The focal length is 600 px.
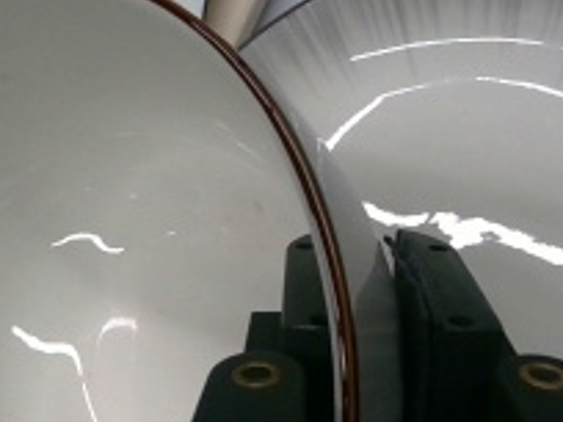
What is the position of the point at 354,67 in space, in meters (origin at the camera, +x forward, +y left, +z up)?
(0.200, -0.024, 0.047)

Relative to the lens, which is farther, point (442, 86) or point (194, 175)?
point (442, 86)

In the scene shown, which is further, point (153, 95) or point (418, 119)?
point (418, 119)

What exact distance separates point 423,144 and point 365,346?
0.125 meters

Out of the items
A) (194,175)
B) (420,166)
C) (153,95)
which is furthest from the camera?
(420,166)

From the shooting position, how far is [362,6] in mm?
195

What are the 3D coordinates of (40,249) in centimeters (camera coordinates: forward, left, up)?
(18.0, 7.1, -1.2)

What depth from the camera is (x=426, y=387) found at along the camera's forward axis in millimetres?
76

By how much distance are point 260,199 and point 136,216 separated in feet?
0.129

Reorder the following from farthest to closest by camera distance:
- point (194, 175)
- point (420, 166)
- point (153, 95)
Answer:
point (420, 166)
point (194, 175)
point (153, 95)

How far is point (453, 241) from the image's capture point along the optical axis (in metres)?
0.176

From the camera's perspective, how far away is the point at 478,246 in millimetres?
172

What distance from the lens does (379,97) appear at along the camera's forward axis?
19.9 centimetres

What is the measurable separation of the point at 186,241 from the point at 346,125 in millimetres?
66

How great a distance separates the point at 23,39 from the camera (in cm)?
12.4

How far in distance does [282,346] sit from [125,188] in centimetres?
10.5

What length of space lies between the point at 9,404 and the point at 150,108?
0.101m

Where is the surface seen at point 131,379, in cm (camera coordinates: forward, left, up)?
(18.2, 4.6, -5.2)

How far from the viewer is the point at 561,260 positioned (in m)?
0.162

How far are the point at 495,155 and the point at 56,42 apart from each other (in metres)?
0.125

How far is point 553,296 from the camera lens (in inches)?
6.26

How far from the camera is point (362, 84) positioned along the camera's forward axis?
201 mm
